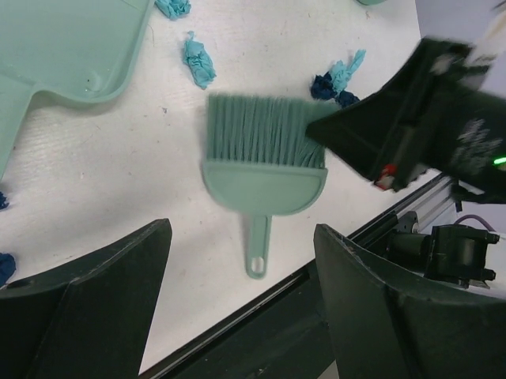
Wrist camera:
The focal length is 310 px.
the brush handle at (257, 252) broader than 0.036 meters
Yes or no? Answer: no
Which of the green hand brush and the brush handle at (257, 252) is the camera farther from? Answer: the brush handle
